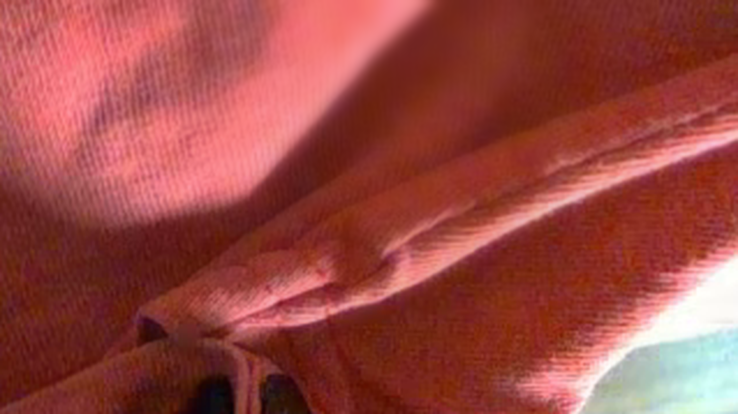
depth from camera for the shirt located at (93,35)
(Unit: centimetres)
9.5 cm
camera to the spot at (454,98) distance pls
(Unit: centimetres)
11.7 cm
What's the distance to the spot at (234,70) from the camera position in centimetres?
10.1 cm
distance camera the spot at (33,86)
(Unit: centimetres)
9.6 cm
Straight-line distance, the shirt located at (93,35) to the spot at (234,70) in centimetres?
2.0 cm
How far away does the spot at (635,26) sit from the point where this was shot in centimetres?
11.9 cm
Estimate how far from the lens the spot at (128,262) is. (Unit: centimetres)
11.8 cm
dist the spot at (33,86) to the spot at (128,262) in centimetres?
3.4 cm
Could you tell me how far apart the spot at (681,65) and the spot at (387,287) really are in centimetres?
5.8 cm
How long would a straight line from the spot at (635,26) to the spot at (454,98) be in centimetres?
2.9 cm
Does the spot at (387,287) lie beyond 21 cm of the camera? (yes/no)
no
